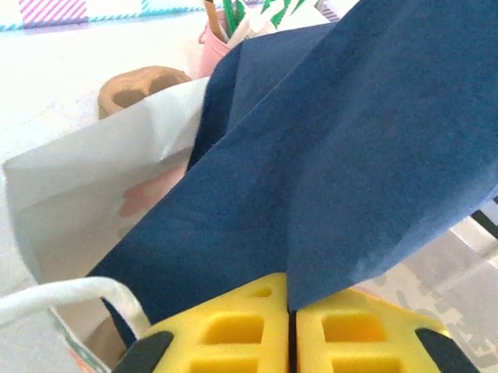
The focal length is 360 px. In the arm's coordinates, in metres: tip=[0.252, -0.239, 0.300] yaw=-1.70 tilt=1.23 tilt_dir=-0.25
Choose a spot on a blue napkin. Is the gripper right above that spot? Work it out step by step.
Blue napkin: at (386, 118)
Where the gripper would land: (291, 292)
Gap right in the image ≈ 0.003 m
Gap up in the image ≈ 0.017 m
Image right, in the arm's axes = (cos(yaw), sin(yaw)) = (cos(-1.70), sin(-1.70)) = (-0.129, -0.992)
Image up, in the arm's axes = (-sin(yaw), cos(yaw)) = (0.992, -0.129)
Move = gap right × image right + gap up × image up = 0.003 × (-0.129, -0.992) + 0.017 × (0.992, -0.129) = (0.016, -0.005) m
Target = tip + move = (0.252, -0.239) + (0.016, -0.005) = (0.268, -0.244) m
Distance to move = √(0.016² + (-0.005)²) = 0.017 m
Lined up (within 0.02 m)? 0.017 < 0.02, so yes
